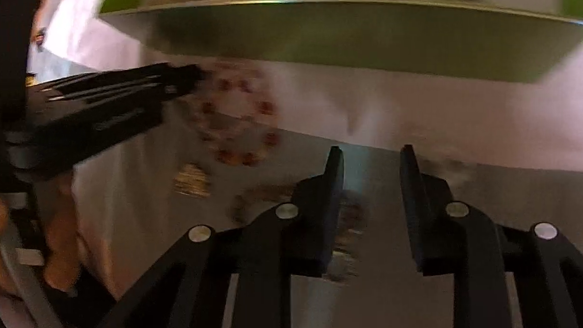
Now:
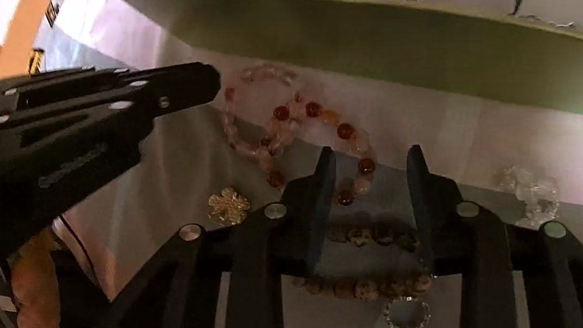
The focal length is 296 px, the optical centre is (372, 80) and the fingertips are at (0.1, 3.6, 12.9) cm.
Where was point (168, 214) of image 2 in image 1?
[149, 196]
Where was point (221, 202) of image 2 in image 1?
[184, 176]
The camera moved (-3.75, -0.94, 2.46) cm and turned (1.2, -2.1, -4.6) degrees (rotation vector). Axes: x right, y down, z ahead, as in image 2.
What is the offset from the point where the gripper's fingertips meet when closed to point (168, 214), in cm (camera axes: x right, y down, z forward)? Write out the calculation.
In image 1: (149, 196)
Lens distortion: too large to triangulate
Depth by eye: about 14.1 cm
Right of the camera: about -13.0 cm
Down from the camera: about 8.6 cm
From the fingertips = (right, down, depth) - fingertips = (-13.0, 8.6, 14.1) - (0.1, 3.6, 12.9) = (-13.1, 5.0, 1.2) cm
Would the fingertips close on that exact spot? no
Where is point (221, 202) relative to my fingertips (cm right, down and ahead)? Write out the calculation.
In image 1: (184, 176)
Lens distortion: noticeable, but triangulation still works here
Without the rotation = (184, 176) rotated by (-1.2, 2.1, 4.6) degrees = (191, 166)
Disparity in y = 166 - 202 = -36 px
Pixels from centre = 166 - 80 = 86 px
Depth = (focal length * move down - pixels from centre * move ahead) / disparity = (296 * (-0.94) - 86 * 2.46) / (-36) = (-278.24 - 211.56) / (-36) = -489.8 / (-36) = 13.6 cm
Right of the camera: about -8.2 cm
Down from the camera: about 6.6 cm
From the fingertips = (right, down, depth) - fingertips = (-8.2, 6.6, 13.6) - (0.1, 3.6, 12.9) = (-8.3, 3.0, 0.7) cm
Would the fingertips close on that exact spot? no
